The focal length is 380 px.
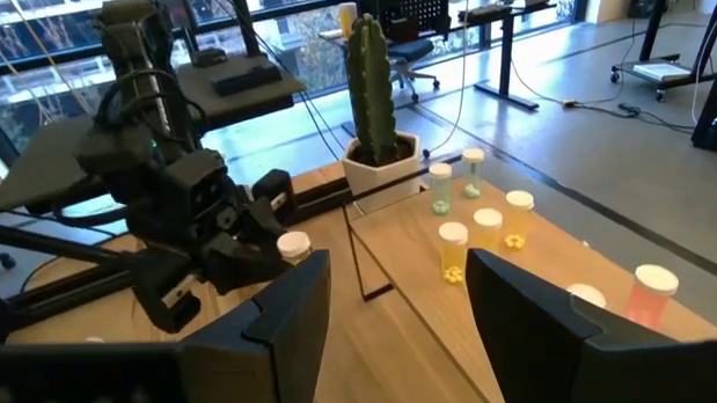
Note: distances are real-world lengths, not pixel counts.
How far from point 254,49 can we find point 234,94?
1.147 feet

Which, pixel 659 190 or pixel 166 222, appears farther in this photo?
pixel 659 190

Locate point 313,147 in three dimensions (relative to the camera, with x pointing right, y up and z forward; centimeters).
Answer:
(-33.3, 40.0, 278.9)

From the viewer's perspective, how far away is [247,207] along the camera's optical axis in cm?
36.8

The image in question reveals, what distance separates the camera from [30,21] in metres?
2.70

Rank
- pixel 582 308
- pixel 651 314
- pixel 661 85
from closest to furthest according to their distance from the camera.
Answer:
1. pixel 582 308
2. pixel 651 314
3. pixel 661 85

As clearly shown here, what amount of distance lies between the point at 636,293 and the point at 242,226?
13.34 inches

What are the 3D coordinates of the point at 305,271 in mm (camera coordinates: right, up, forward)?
(-13, -17, 90)

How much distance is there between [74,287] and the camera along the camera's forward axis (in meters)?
0.66

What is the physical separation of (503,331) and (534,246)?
14.00 inches

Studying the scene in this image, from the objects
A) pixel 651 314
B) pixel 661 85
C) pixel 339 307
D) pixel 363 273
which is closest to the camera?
pixel 651 314

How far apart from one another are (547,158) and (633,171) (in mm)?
461

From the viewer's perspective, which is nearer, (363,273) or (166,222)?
(166,222)

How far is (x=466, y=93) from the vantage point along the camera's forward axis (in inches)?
132.63

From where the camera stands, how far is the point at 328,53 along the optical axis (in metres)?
3.45

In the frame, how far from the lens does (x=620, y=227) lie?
1.73 metres

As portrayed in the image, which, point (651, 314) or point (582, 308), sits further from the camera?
point (651, 314)

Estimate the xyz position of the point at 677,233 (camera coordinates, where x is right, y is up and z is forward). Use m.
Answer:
(1.459, -0.146, 1.659)

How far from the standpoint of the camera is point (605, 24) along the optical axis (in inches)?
178.49

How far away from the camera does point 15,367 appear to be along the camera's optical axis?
0.04 m

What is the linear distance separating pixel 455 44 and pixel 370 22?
3.70 meters

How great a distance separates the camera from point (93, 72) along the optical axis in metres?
3.00

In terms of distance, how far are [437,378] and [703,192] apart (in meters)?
2.21
